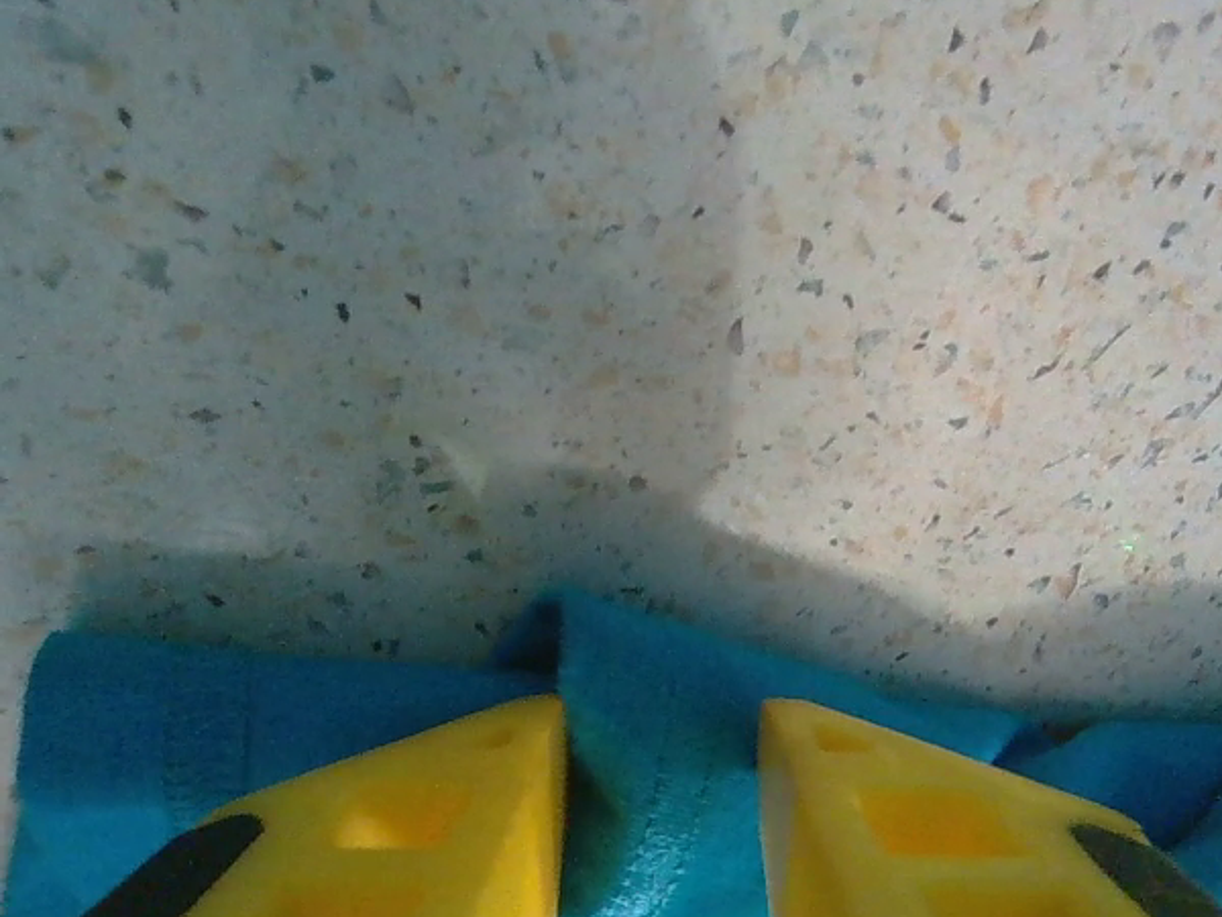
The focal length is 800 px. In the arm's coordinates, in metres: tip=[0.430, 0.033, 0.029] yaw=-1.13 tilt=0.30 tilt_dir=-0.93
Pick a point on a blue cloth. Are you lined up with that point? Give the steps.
Blue cloth: pixel (147, 734)
Where the gripper would land: (662, 740)
Error right in the picture ≈ -0.053 m
Error up in the picture ≈ 0.010 m
Picture right, in the arm's axes = (cos(yaw), sin(yaw)) = (cos(-1.13), sin(-1.13)) = (0.427, -0.904)
Picture up, in the arm's axes = (-sin(yaw), cos(yaw)) = (0.904, 0.427)
Move = error right × picture right + error up × picture up = -0.053 × (0.427, -0.904) + 0.010 × (0.904, 0.427) = (-0.014, 0.052) m
New position = tip + move = (0.430, 0.033) + (-0.014, 0.052) = (0.416, 0.085) m
Length of the move = √((-0.014)² + 0.052²) = 0.054 m
Lined up (within 0.02 m)? 0.054 ≥ 0.02, so no
